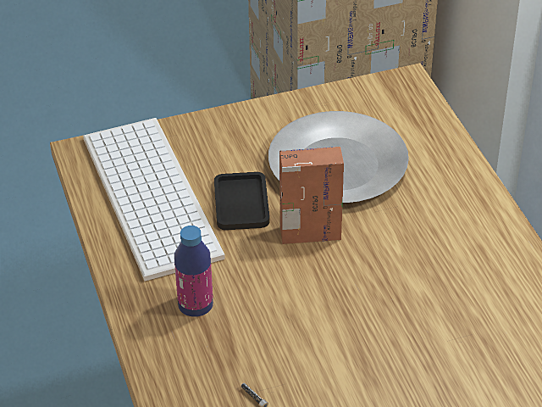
What depth would a depth sensor at the camera report for the keyboard seen at x=148, y=194?
Options: 2.19 m | 0.76 m | 1.29 m
2.19 m
Of the two, the bolt seen at x=255, y=396 and the tray seen at x=241, y=201, which is closest to the camera?
Options: the tray | the bolt
the bolt
distance camera the point at x=296, y=226
Options: 2.11 m | 3.90 m | 7.23 m | 13.38 m
2.11 m
How far is the point at x=360, y=118 from me, looking through this camera?
Options: 2.33 m | 4.10 m
2.33 m
So which is further, the bottle seen at x=193, y=273 or the point at x=394, y=141?
Options: the bottle seen at x=193, y=273 | the point at x=394, y=141
the point at x=394, y=141
For this image, determine the depth of the point at x=470, y=159.
Options: 0.47 m | 1.04 m | 2.27 m
2.27 m
Which one is closer up, the point at x=158, y=161 or the point at x=279, y=46?
Options: the point at x=279, y=46 | the point at x=158, y=161
the point at x=158, y=161
